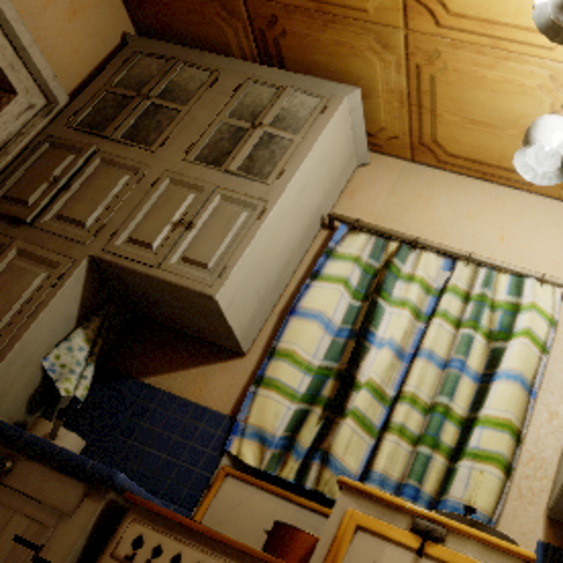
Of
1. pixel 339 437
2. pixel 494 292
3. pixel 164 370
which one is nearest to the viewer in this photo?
pixel 339 437

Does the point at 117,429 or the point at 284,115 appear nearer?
the point at 117,429

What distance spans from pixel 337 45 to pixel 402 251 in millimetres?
1042

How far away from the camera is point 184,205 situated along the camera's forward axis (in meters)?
2.97

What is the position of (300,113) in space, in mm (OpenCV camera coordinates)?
(114, -812, 3170)

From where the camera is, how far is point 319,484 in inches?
101

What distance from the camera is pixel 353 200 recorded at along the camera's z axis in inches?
136

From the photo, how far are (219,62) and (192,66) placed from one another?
14cm

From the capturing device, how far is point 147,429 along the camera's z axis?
294 cm

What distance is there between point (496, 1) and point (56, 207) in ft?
6.83

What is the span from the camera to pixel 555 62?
2.57 m

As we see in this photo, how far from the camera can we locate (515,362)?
2.62m

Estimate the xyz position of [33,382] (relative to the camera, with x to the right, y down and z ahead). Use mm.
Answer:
(-962, 405, 2871)

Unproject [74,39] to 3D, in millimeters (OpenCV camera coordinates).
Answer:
(-992, -1209, 3490)

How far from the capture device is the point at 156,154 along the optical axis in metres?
3.19

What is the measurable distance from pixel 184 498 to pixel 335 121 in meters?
1.81

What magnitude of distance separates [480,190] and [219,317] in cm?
153

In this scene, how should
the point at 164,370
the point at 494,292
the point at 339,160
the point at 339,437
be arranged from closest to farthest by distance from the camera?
the point at 339,437, the point at 494,292, the point at 164,370, the point at 339,160

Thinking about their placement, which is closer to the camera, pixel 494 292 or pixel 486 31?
pixel 486 31

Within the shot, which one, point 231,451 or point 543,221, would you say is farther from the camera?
point 543,221

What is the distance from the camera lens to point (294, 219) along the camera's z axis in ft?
10.1

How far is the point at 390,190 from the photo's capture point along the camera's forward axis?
3446 mm

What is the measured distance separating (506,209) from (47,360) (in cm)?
223
